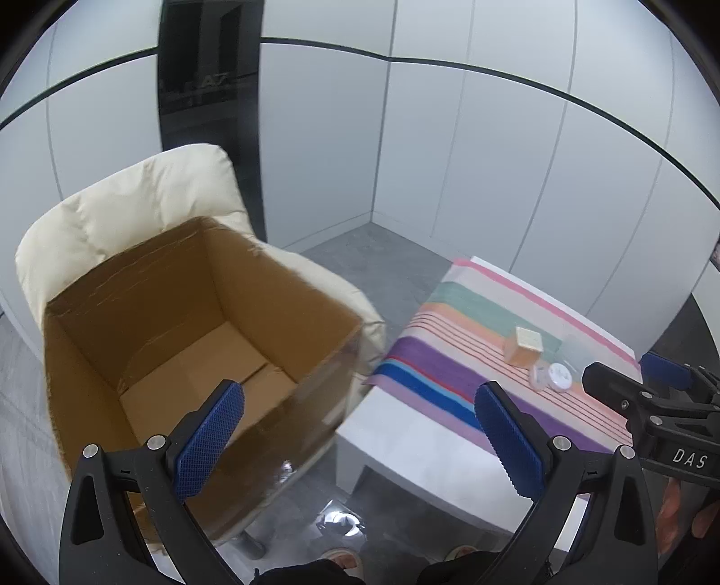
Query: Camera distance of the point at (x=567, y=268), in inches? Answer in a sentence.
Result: The camera sees the point at (x=567, y=268) at a depth of 39.5 inches.
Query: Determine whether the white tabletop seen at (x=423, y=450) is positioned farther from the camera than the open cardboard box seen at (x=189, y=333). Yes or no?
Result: no
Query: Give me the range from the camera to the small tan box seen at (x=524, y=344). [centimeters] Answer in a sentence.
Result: The small tan box seen at (x=524, y=344) appears at a camera distance of 37.9 centimeters.
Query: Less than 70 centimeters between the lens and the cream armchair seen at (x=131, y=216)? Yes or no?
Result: yes
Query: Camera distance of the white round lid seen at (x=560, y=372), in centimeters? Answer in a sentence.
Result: The white round lid seen at (x=560, y=372) is at a depth of 38.1 centimeters.
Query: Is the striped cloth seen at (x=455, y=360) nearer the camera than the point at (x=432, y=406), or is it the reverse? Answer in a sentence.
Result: Looking at the striped cloth seen at (x=455, y=360) and the point at (x=432, y=406), what sits nearer the lens is the point at (x=432, y=406).
